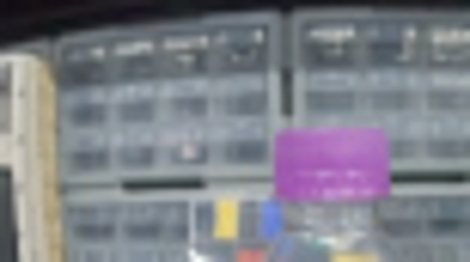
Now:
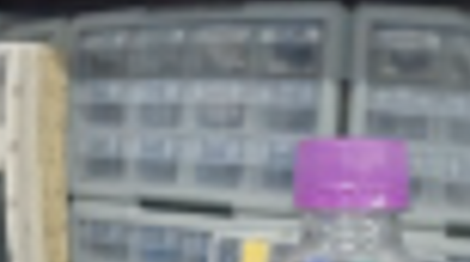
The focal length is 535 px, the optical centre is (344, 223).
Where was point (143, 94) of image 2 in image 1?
[121, 95]
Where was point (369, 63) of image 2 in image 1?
[304, 55]
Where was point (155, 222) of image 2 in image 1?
[138, 200]
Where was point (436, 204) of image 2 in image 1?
hidden
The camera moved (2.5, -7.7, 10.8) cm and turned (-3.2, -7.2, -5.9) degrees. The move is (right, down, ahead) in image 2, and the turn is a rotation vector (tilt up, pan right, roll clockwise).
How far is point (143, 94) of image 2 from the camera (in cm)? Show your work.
In image 1: (121, 95)
Lens distortion: too large to triangulate
Estimated depth ≈ 45.9 cm
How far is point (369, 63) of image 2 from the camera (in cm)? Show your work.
In image 1: (304, 55)
Lens distortion: too large to triangulate
Estimated depth ≈ 42.3 cm
